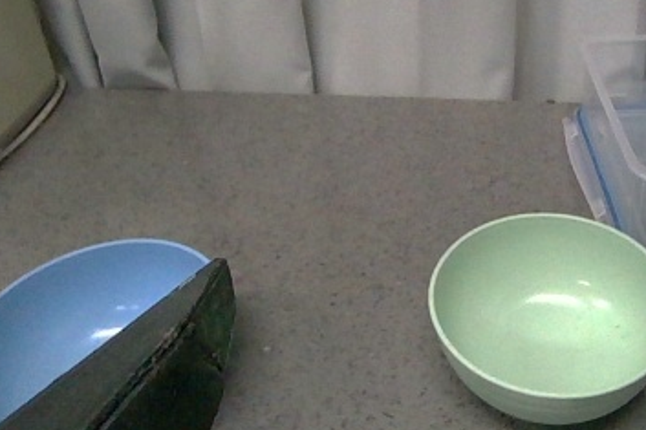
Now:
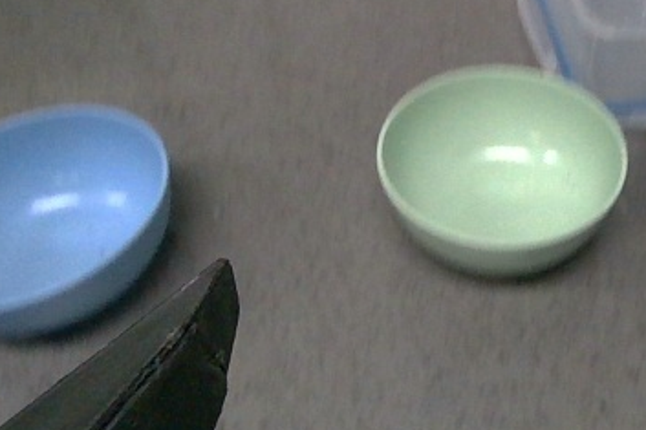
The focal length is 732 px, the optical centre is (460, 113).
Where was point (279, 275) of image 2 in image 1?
[325, 416]
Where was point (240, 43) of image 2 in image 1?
[298, 178]
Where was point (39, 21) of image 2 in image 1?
[112, 151]
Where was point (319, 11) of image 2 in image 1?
[374, 150]
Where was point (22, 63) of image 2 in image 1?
[93, 191]
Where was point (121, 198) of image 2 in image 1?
hidden
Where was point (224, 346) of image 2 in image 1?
on the gripper
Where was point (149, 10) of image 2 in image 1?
[214, 144]
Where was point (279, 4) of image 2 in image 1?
[336, 142]
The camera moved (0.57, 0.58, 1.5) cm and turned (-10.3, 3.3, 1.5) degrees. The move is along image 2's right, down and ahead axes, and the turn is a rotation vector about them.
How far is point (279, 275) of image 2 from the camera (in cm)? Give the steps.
In image 1: (325, 416)
Lens distortion: small
Without the rotation = (325, 416) rotated by (10.3, -3.3, -1.5) degrees = (296, 277)
Disparity in x = 296 - 279 = 17 px
Pixels from centre = 296 - 460 = -164 px
Depth = (focal length * move right - pixels from centre * move ahead) / disparity = (732 * 0.57 - (-164) * 1.5) / 17 = (417.24 - (-246)) / 17 = 663.24 / 17 = 39.0 cm
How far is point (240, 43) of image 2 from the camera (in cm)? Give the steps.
In image 1: (298, 178)
Lens distortion: small
Without the rotation = (298, 178) rotated by (10.3, -3.3, -1.5) degrees = (253, 51)
Disparity in x = 253 - 240 = 13 px
Pixels from centre = 253 - 460 = -207 px
Depth = (focal length * move right - pixels from centre * move ahead) / disparity = (732 * 0.57 - (-207) * 1.5) / 13 = (417.24 - (-310.5)) / 13 = 727.74 / 13 = 56.0 cm
